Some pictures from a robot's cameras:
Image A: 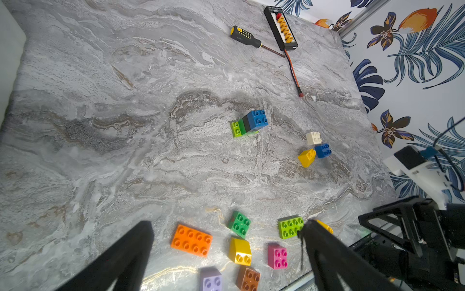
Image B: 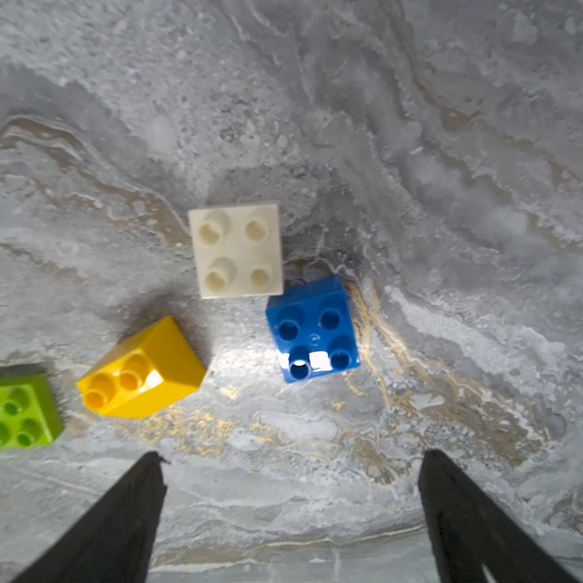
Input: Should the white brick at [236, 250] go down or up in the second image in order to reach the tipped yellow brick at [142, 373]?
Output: down
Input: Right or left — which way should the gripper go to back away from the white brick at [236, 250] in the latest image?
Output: right
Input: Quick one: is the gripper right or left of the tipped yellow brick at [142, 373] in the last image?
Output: right
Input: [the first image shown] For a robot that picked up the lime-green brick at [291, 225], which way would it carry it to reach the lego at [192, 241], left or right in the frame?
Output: left
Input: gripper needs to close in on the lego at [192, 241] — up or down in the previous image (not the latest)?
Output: down
